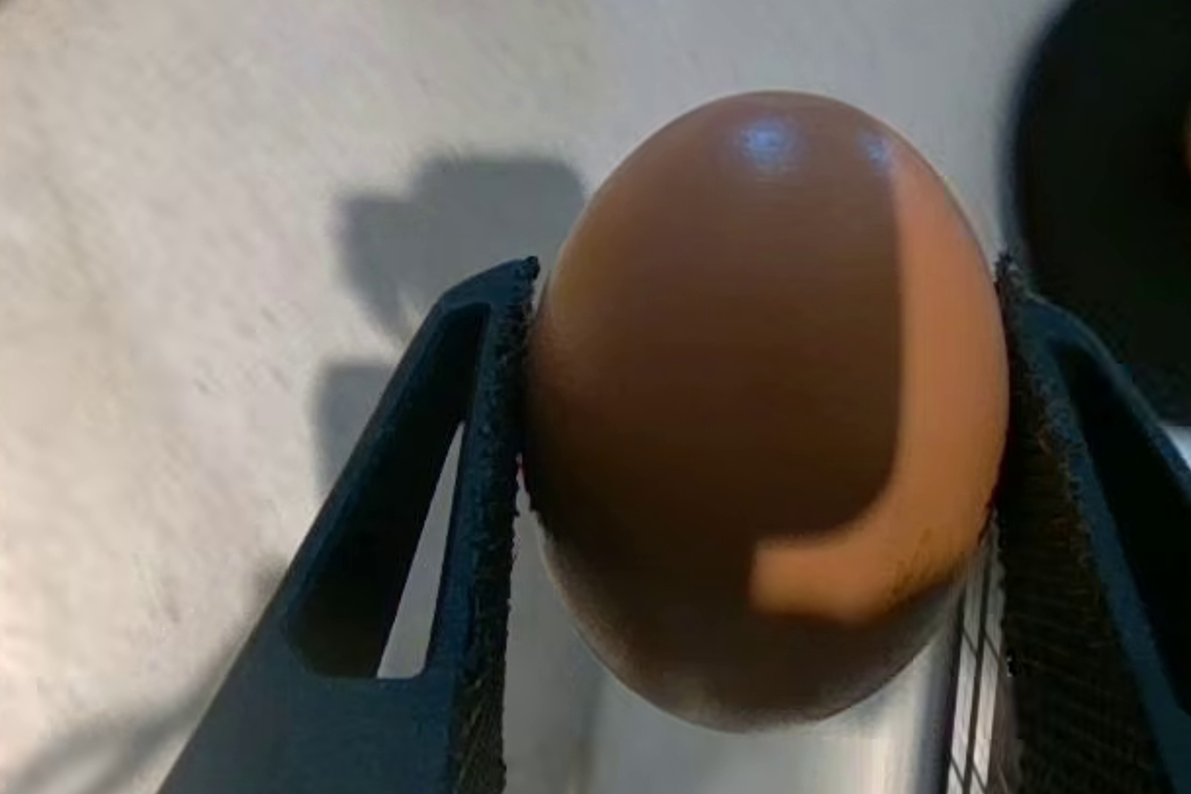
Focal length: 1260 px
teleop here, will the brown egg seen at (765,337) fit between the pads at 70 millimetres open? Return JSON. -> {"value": true}
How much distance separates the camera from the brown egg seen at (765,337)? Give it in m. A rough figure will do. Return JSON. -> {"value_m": 0.09}
